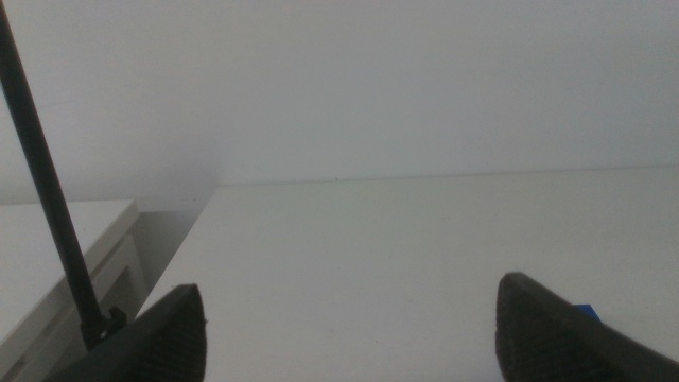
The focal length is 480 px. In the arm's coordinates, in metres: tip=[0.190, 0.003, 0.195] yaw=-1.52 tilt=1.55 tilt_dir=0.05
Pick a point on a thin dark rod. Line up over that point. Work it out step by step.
Thin dark rod: pixel (48, 191)
Spot straight below the gripper: below the picture
Offset right in the picture ≈ -0.264 m
Offset up in the picture ≈ 0.298 m
Picture right, in the arm's axes = (cos(yaw), sin(yaw)) = (cos(-1.52), sin(-1.52)) = (0.051, -0.999)
Picture up, in the arm's axes = (-sin(yaw), cos(yaw)) = (0.999, 0.051)
Move = offset right · picture right + offset up · picture up = -0.264 · (0.051, -0.999) + 0.298 · (0.999, 0.051) = (0.284, 0.279) m
Goal = tip + move = (0.190, 0.003) + (0.284, 0.279) = (0.474, 0.282) m
Length of the move = √(0.284² + 0.279²) = 0.398 m
Lined up before moving (within 0.02 m)? 0.398 ≥ 0.02, so no
